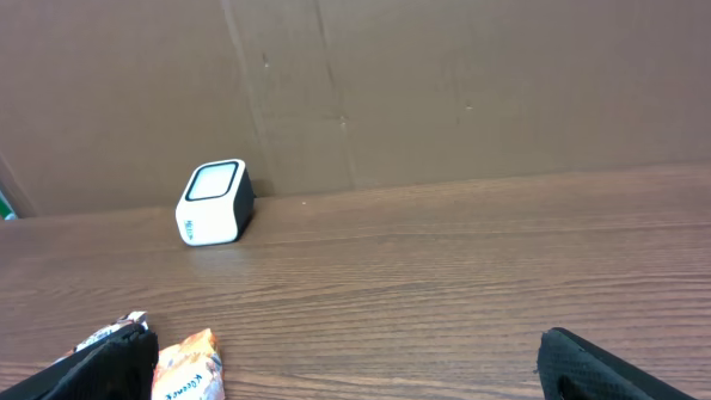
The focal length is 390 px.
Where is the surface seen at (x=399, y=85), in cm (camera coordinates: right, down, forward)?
(6.5, -16.8, 57.1)

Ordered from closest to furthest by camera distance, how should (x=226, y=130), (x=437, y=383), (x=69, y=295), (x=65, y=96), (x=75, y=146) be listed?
(x=437, y=383) < (x=69, y=295) < (x=226, y=130) < (x=65, y=96) < (x=75, y=146)

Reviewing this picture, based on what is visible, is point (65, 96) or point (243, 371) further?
point (65, 96)

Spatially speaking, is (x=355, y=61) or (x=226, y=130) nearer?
(x=355, y=61)

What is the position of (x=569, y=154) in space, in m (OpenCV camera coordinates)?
(0.313, -0.066, 0.564)

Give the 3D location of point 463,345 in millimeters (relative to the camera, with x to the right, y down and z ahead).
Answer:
(89, 121, 318)

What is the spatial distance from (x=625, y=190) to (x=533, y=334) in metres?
0.296

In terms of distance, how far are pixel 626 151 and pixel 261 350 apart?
55.0cm

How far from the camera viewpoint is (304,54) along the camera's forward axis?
57.9 cm

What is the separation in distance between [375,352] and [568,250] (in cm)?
23.4

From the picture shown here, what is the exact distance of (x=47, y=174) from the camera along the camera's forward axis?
2.735 ft

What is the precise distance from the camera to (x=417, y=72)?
1.826ft

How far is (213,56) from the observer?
2.005 feet

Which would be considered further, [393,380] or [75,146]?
[75,146]

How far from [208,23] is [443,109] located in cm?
37.9

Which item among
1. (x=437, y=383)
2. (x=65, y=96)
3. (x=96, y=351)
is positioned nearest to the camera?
(x=96, y=351)

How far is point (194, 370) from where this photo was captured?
0.994 ft

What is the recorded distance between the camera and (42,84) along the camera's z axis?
2.366 feet

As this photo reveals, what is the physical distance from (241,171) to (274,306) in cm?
25.4

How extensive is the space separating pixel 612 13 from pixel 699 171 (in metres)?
0.236

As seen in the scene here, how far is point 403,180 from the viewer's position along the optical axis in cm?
63.6

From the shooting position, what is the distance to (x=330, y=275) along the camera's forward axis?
0.444m

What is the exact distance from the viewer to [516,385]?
27.7cm
